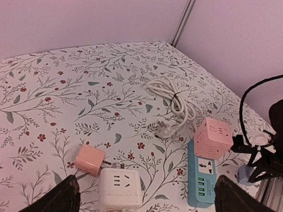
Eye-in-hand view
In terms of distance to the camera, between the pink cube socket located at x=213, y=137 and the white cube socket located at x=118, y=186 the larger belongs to the pink cube socket.
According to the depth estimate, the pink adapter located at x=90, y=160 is 26.2 centimeters from the camera.
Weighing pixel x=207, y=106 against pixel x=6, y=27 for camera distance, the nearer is pixel x=6, y=27.
